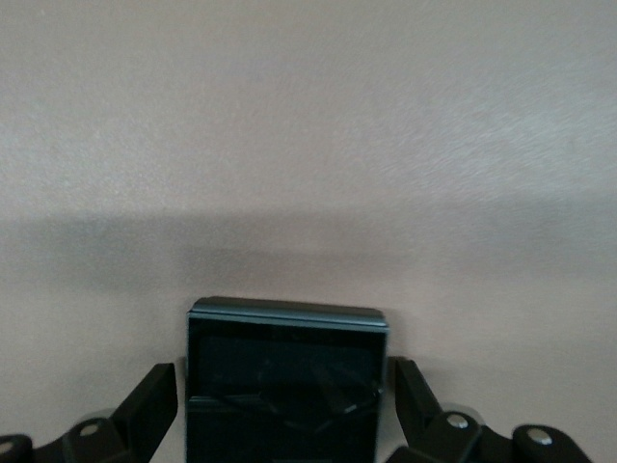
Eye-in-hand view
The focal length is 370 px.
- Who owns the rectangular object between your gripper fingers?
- Can't tell from the photo.
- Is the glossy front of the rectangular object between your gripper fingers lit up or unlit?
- The glossy front is unlit.
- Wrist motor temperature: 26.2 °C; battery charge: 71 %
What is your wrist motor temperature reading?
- 26.2 °C
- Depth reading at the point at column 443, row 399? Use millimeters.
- 146 millimetres
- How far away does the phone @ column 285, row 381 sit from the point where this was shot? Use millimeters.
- 132 millimetres
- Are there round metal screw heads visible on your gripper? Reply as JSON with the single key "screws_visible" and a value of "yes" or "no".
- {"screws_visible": "yes"}
